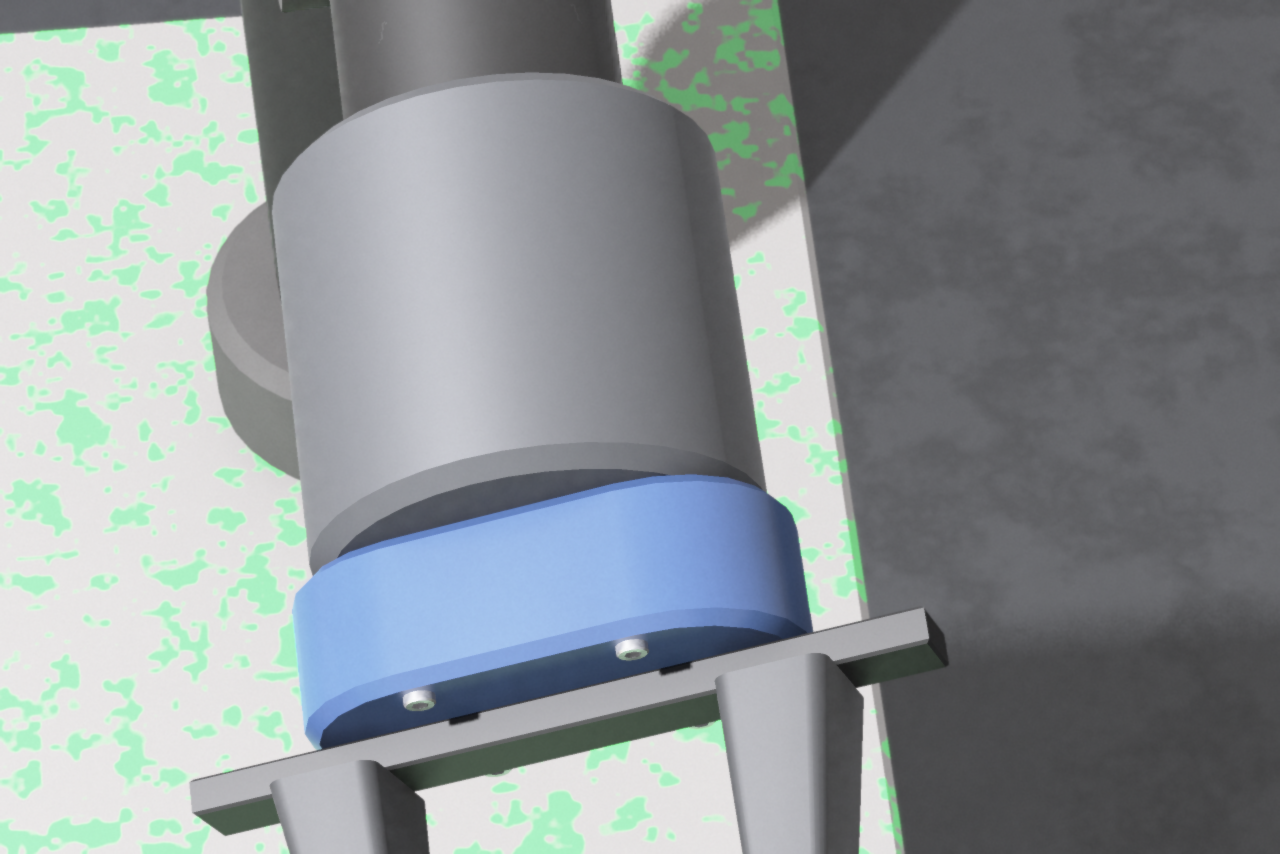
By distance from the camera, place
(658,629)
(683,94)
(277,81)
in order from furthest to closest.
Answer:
(683,94) → (277,81) → (658,629)

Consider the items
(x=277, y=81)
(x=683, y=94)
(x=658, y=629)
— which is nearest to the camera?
(x=658, y=629)

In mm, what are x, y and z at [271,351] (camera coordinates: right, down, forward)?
(-82, -17, 985)

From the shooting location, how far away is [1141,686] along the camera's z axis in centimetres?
199.8

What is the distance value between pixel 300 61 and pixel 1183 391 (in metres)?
1.24

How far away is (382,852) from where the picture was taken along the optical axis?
0.67 m

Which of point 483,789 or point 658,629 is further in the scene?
point 483,789

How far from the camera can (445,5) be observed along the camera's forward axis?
70.2 cm

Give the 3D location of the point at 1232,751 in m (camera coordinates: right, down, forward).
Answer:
(0.265, 0.145, 1.972)

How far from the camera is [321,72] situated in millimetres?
923

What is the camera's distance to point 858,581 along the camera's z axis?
0.98 m

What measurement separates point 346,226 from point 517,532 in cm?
5.7

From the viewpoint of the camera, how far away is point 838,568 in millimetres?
984

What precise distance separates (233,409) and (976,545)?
1.08 m

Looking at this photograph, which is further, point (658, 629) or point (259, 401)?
point (259, 401)

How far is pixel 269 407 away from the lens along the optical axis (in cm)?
98.7

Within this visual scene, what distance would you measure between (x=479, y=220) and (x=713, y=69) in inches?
16.84

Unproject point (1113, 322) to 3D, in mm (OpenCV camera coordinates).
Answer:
(231, -51, 2150)

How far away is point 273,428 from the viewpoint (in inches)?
39.07

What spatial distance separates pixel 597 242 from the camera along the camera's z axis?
672 millimetres

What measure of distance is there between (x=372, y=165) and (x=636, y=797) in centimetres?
29.0

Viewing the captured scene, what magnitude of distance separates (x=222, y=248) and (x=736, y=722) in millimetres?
384

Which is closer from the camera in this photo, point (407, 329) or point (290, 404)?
point (407, 329)
